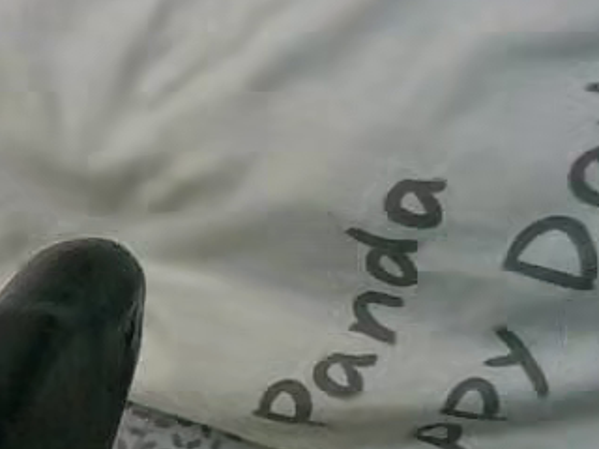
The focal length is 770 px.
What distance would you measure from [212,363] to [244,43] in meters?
0.090

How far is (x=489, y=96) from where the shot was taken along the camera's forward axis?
0.627ft

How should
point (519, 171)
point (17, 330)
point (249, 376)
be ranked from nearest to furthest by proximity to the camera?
point (17, 330) < point (519, 171) < point (249, 376)

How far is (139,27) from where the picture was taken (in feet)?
0.704

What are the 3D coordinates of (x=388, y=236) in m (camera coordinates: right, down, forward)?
(0.024, 0.003, 0.200)

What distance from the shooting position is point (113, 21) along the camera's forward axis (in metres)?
0.217

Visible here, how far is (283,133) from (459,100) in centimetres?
4.6

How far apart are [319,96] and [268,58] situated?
1.7 cm

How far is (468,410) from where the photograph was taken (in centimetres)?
20.5

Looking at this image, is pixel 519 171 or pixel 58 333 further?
pixel 519 171

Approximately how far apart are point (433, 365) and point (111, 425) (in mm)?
128

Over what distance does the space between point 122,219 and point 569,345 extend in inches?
5.15

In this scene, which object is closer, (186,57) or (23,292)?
(23,292)

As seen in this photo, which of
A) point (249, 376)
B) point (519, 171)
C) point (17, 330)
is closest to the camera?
point (17, 330)

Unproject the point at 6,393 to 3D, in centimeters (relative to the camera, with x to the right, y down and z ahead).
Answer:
(-2.5, 1.5, 6.7)

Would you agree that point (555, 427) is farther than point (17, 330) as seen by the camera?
Yes

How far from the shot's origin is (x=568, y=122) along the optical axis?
7.42 inches

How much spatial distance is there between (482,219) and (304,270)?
5.1 cm

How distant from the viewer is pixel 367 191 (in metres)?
0.198

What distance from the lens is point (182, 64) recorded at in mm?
210

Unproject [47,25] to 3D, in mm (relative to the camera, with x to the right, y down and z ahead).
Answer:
(-71, -57, 222)

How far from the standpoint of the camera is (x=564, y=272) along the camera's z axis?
0.625 ft

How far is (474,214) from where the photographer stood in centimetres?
19.3
